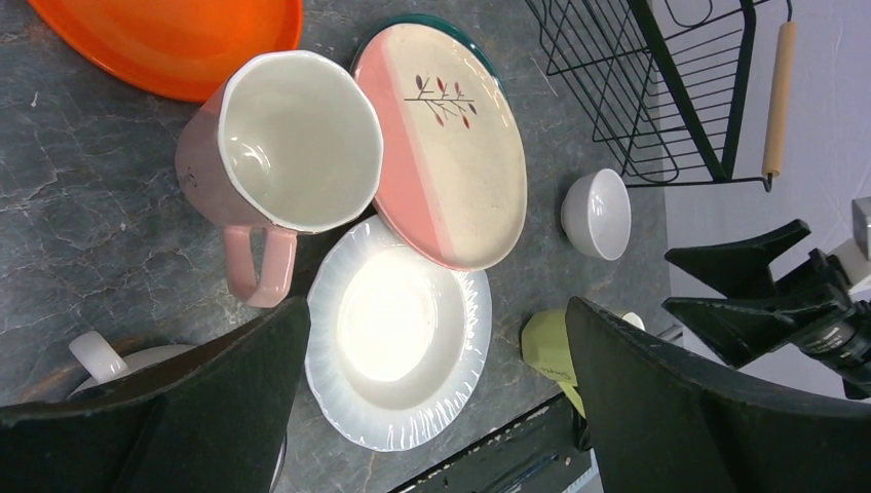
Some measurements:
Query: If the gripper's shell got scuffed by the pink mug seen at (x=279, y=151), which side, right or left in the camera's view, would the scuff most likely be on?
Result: left
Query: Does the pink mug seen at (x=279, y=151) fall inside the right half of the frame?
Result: no
